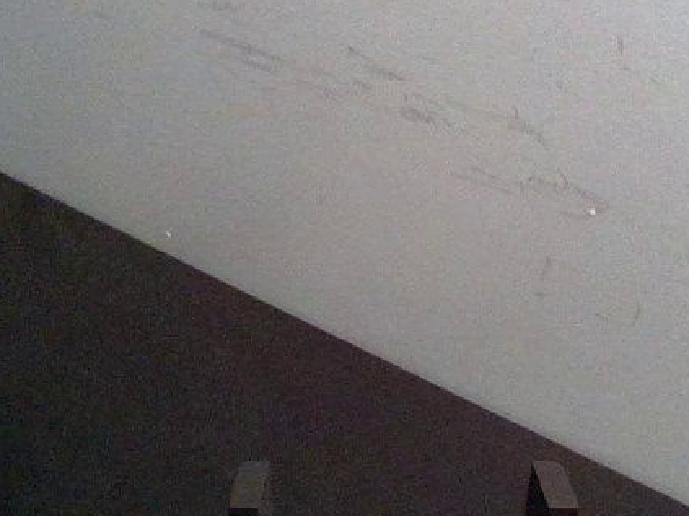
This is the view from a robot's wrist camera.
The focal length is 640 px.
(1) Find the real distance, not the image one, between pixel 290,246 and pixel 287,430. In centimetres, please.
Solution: Approx. 14.0 cm
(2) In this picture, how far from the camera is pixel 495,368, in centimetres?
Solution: Approx. 42.9 cm
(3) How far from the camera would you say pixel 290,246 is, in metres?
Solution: Approx. 0.449 m
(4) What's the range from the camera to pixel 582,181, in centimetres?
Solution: Approx. 37.5 cm
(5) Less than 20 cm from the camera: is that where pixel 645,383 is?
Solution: No
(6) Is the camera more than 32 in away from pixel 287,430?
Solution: No
